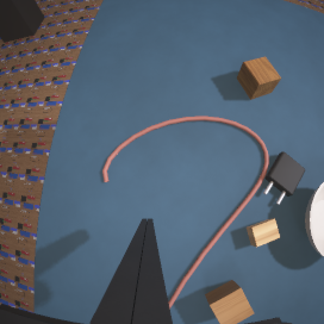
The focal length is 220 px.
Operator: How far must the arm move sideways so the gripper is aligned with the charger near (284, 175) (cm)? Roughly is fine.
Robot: It comes to 15 cm to the right.
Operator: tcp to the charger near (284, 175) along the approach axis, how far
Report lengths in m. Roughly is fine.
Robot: Something like 0.06 m.
